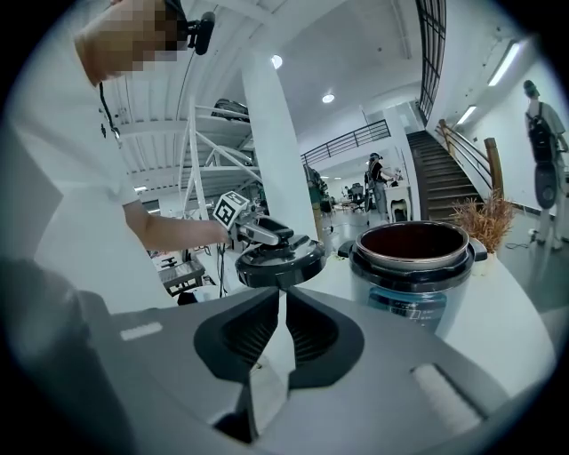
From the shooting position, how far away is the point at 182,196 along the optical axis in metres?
2.19

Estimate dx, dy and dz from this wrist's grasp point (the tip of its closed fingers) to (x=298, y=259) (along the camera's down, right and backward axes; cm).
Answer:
(2.0, 3.3, -15.8)

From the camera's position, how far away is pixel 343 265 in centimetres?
55.6

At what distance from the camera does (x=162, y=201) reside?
12.637 feet

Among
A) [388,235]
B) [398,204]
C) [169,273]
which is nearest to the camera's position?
[388,235]

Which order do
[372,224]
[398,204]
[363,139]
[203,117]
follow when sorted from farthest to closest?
1. [363,139]
2. [372,224]
3. [398,204]
4. [203,117]

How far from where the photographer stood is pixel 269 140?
2.802 feet

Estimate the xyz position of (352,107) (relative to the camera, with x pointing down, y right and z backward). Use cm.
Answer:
(-550.6, 319.7, -481.5)

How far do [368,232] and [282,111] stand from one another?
43.76 inches

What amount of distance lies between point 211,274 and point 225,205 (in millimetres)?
1152

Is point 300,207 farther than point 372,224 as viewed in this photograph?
No

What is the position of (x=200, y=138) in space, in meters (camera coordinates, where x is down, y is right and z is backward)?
(-0.556, -0.550, -0.702)

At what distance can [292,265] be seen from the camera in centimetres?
25.5

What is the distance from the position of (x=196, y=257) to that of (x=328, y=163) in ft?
22.14

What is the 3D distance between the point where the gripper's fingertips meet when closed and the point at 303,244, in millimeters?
222

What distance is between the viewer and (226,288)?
77.0cm

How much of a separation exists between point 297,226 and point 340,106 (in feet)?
23.84

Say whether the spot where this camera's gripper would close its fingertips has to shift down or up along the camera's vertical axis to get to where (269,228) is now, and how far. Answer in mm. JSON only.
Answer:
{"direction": "up", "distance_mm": 38}

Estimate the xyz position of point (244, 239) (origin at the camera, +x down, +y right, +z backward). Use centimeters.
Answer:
(4.3, -11.0, -35.9)

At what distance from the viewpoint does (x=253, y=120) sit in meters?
0.87

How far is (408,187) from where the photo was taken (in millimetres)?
1782

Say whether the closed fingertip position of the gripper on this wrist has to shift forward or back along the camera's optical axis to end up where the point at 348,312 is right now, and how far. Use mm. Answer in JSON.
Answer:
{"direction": "back", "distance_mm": 39}

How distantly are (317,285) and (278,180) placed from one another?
0.69 metres

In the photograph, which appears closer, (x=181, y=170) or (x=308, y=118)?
(x=181, y=170)

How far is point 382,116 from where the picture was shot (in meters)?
4.28

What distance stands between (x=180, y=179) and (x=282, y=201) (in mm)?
1721

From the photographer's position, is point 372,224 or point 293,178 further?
point 372,224
